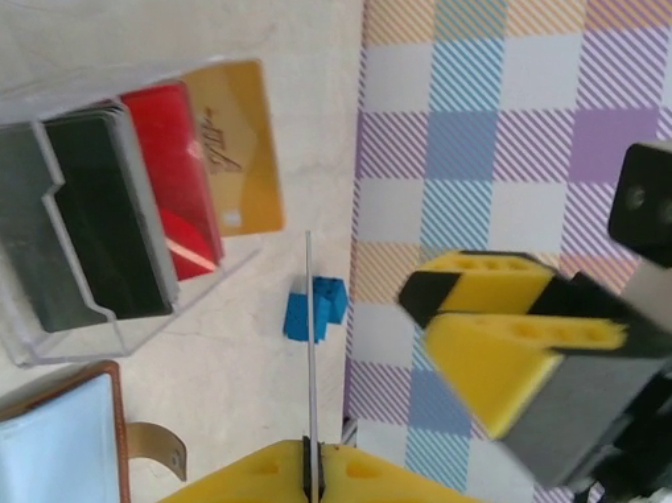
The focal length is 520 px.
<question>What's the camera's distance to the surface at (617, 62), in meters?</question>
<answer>0.632</answer>
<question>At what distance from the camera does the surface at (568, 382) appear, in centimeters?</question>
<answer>15.8</answer>
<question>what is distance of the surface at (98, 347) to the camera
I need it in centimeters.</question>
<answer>25.8</answer>
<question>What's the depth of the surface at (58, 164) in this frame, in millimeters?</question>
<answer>186</answer>
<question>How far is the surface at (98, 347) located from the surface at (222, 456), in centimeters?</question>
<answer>17.4</answer>
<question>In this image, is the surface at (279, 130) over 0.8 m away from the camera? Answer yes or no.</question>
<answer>No</answer>
